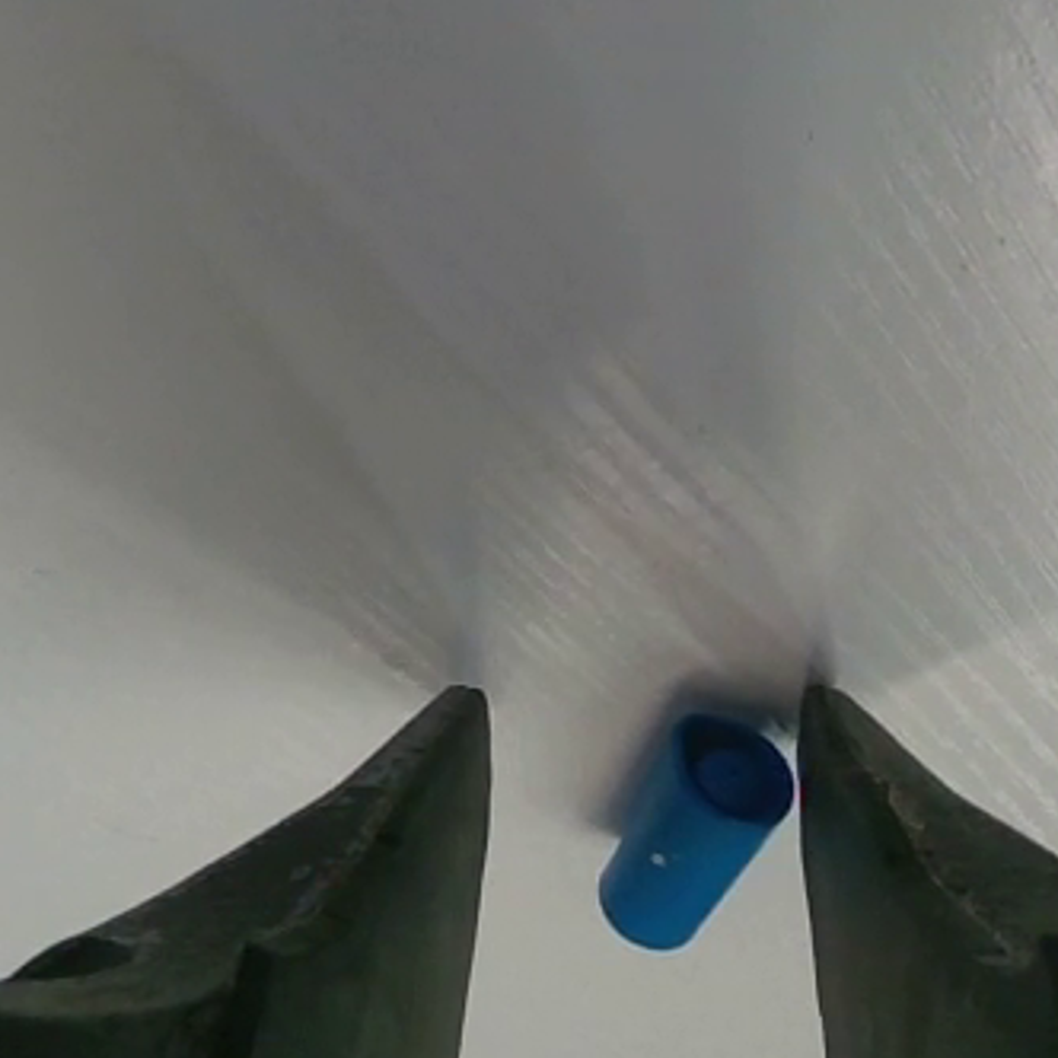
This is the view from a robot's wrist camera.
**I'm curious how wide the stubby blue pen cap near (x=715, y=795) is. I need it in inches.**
0.6 in

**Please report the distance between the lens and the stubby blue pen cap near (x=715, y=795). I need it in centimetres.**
14.8 cm

